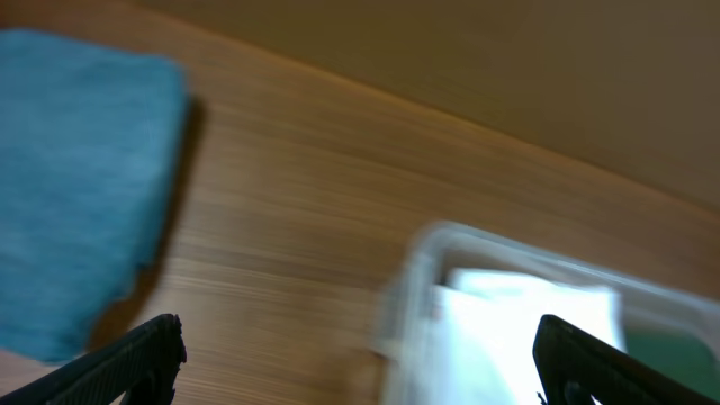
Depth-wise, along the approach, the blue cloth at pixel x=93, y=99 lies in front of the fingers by 0.238 m.
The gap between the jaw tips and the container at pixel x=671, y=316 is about 0.338 m.
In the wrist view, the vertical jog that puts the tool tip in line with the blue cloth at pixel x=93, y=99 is 0.017 m up.
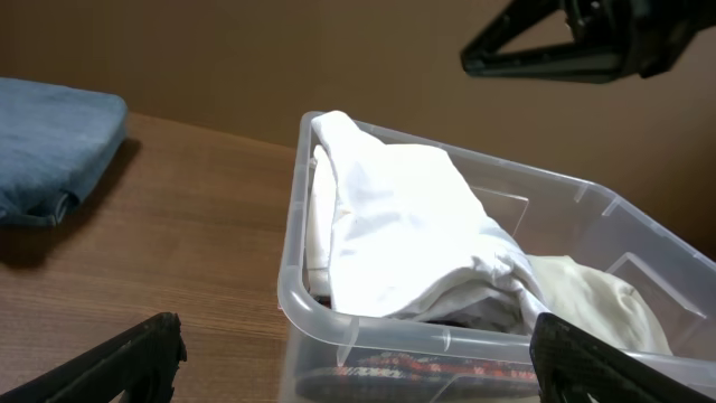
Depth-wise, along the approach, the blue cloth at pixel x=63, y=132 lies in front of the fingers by 0.289 m.
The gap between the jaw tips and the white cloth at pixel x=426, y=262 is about 0.125 m.
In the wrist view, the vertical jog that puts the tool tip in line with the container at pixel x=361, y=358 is 0.064 m down.
